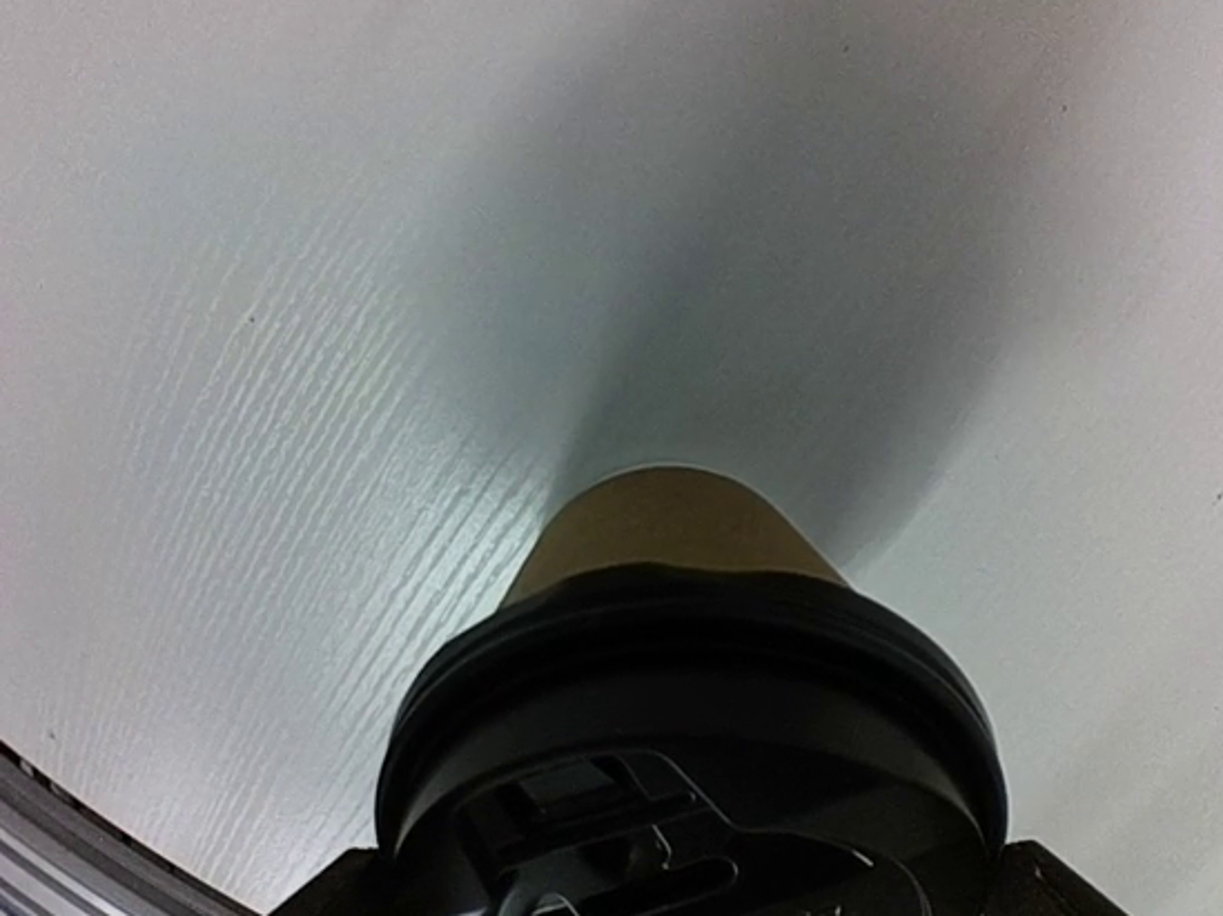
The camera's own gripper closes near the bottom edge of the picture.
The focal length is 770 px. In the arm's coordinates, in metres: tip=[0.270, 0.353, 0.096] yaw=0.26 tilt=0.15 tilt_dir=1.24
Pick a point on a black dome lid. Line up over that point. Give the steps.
Black dome lid: pixel (693, 805)
Where the gripper would land: (692, 898)
Error right in the image ≈ 0.000 m
Error up in the image ≈ 0.026 m
Image right, in the arm's axes = (cos(yaw), sin(yaw)) = (cos(0.26), sin(0.26)) = (0.966, 0.257)
Image up, in the arm's axes = (-sin(yaw), cos(yaw)) = (-0.257, 0.966)
Move = error right × image right + error up × image up = 0.000 × (0.966, 0.257) + 0.026 × (-0.257, 0.966) = (-0.007, 0.025) m
Target = tip + move = (0.270, 0.353) + (-0.007, 0.025) = (0.263, 0.378) m
Length of the move = √((-0.007)² + 0.025²) = 0.026 m
Already lined up (within 0.02 m)? 0.026 ≥ 0.02, so no
